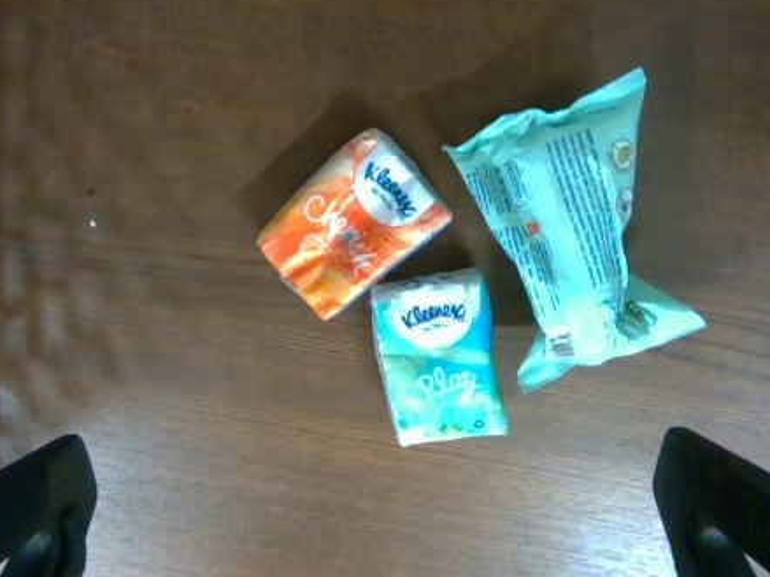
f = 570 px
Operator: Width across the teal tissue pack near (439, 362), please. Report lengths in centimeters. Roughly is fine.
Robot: My estimate is 5 cm.
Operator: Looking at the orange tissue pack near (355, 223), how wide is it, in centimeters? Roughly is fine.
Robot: I'd estimate 5 cm.
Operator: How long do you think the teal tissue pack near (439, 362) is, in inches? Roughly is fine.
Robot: Best guess, 3 in.
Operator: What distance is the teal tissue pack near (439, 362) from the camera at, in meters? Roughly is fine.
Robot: Estimated at 0.25 m.
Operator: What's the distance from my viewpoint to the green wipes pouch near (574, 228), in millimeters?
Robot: Its depth is about 223 mm.
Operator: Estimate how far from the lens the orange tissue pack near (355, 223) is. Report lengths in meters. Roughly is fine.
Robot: Roughly 0.25 m from the viewpoint.
